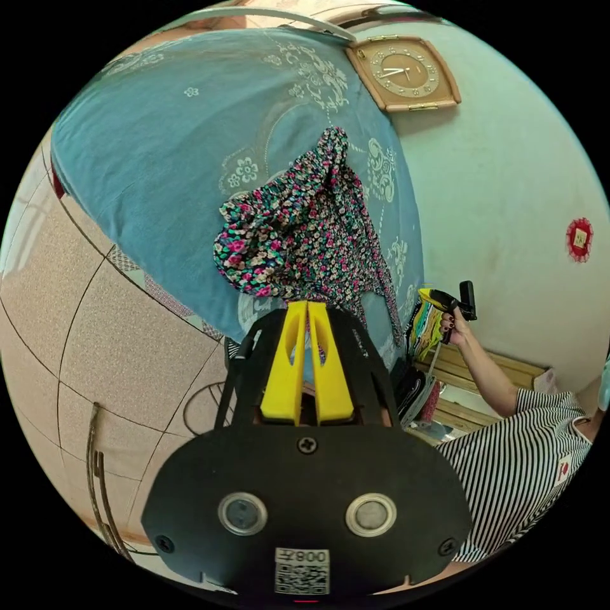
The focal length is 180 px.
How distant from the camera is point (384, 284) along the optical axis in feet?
2.786

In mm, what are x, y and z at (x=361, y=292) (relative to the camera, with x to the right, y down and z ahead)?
(223, -74, 713)

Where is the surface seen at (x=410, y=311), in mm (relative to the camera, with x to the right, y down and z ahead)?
(953, 4, 1490)

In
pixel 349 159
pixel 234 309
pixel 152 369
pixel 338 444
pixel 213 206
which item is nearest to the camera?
pixel 338 444

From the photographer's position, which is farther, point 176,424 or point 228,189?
point 176,424

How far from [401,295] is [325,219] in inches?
37.30

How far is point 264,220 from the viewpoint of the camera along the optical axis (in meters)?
0.321

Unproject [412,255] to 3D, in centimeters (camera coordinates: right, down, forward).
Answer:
(79.7, -41.6, 118.1)

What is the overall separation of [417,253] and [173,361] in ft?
6.409

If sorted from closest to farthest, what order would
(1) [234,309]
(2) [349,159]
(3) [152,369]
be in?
(1) [234,309] < (2) [349,159] < (3) [152,369]

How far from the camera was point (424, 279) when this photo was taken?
163.6cm

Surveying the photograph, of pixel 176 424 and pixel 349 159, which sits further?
pixel 176 424

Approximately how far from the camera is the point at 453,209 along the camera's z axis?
99.6 centimetres

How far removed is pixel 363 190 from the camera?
0.590m

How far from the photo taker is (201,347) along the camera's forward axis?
101.7 centimetres

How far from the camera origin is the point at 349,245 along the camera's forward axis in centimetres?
58.0

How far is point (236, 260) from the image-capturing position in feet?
0.976

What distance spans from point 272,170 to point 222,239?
213 millimetres

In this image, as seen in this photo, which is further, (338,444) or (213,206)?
(213,206)

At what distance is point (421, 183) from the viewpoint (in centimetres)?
100.0

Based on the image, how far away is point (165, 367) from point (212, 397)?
1.515 feet

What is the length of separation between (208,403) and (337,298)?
128.3 centimetres

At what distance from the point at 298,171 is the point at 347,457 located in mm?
487
